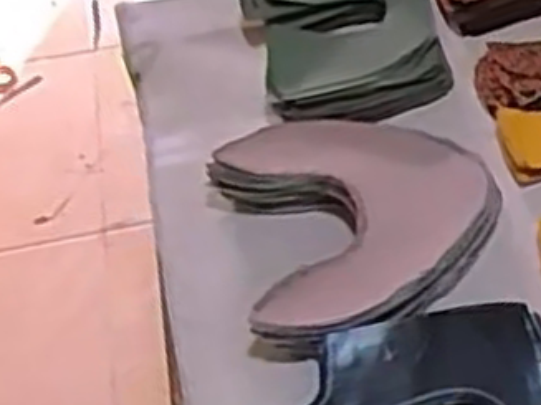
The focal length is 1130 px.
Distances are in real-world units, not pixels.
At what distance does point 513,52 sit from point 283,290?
0.272 metres

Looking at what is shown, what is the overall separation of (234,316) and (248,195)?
0.286 feet

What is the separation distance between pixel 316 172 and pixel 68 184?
1.195 m

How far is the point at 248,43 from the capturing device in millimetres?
904

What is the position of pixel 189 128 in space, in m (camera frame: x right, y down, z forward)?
(-0.060, -0.057, 0.879)

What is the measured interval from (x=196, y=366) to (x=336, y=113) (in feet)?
0.702

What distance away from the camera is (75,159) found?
193.8 centimetres

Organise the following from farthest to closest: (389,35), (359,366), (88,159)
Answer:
1. (88,159)
2. (389,35)
3. (359,366)

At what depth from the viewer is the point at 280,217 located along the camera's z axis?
32.40 inches

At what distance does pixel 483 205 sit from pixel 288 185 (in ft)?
0.447

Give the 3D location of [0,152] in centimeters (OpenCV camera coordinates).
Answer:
(-43.0, -8.2, 194.9)

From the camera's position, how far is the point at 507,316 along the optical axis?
67.4cm

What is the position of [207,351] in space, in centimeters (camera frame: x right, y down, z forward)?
(-3.9, 9.5, 74.2)

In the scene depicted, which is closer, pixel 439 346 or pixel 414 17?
pixel 439 346

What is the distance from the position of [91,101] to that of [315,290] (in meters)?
1.362

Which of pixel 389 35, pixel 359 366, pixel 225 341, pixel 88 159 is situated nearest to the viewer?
pixel 359 366

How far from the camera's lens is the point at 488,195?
2.394ft

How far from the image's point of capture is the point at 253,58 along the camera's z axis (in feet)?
2.942

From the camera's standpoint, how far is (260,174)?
0.775 metres

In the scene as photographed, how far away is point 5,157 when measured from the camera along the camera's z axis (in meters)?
1.946

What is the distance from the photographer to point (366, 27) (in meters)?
0.874

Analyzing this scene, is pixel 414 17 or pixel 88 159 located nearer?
pixel 414 17

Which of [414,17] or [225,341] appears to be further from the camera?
[414,17]
